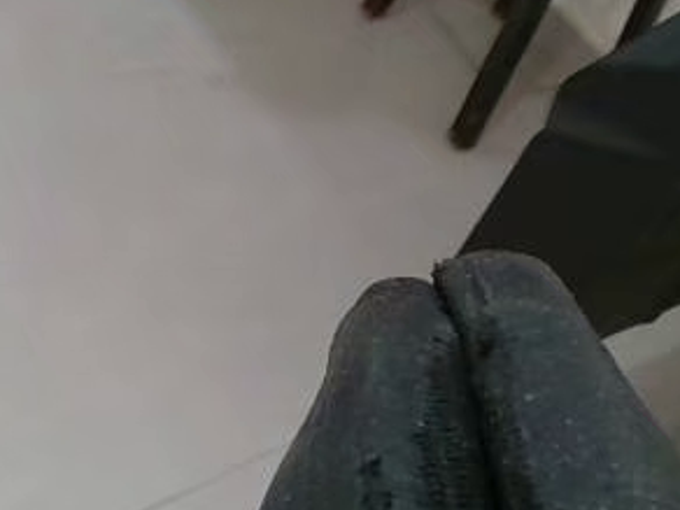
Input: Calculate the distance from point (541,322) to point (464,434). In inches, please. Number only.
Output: 0.5
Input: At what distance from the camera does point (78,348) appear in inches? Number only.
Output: 35.5
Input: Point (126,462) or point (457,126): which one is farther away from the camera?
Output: point (457,126)
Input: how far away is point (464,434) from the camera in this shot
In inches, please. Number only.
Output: 2.7
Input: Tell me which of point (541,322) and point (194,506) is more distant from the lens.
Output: point (194,506)
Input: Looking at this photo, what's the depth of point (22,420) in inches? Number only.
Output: 33.3
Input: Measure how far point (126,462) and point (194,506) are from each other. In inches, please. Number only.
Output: 2.8
